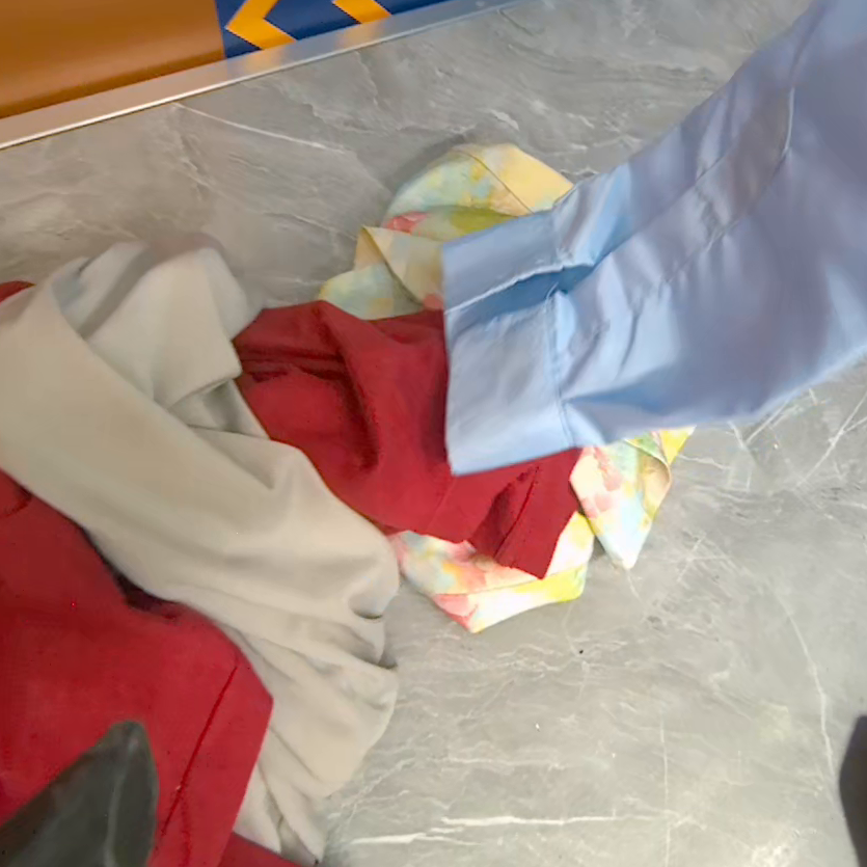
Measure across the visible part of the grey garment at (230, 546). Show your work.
Real size ≈ 21.1 cm
Endpoints: (46, 284), (370, 746)
Apparent size = √((370 − 46)² + (746 − 284)²) = 564 px
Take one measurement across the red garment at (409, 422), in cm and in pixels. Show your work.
Real size ≈ 16.4 cm
Endpoints: (282, 308), (552, 552)
Apparent size = √((552 − 282)² + (552 − 308)²) = 364 px
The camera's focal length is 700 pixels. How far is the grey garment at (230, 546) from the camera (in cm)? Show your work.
Distance from the camera = focal length × real size ÷ apparent size = 700 × 21.1 ÷ 564 = 26.2 cm
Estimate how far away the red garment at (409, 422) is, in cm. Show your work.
Distance from the camera = focal length × real size ÷ apparent size = 700 × 16.4 ÷ 364 = 31.5 cm
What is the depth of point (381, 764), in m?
0.330
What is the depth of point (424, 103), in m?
0.513
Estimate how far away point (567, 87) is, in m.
0.548
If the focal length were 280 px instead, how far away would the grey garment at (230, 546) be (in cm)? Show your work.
Distance from the camera = focal length × real size ÷ apparent size = 280 × 21.1 ÷ 564 = 10.5 cm
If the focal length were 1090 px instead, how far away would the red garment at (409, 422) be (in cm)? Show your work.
Distance from the camera = focal length × real size ÷ apparent size = 1090 × 16.4 ÷ 364 = 49.1 cm
